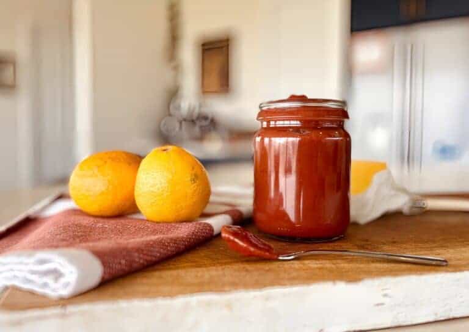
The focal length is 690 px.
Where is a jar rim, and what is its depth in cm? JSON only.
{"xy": [303, 103], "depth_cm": 57.3}
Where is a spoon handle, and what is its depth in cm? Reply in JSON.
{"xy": [374, 256], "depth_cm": 51.6}
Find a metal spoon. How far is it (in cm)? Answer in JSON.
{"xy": [267, 251], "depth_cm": 51.9}
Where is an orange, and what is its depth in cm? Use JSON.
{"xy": [171, 185], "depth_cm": 59.8}
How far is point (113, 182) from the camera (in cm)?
63.2
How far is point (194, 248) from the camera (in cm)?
55.8
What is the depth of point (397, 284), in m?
0.485
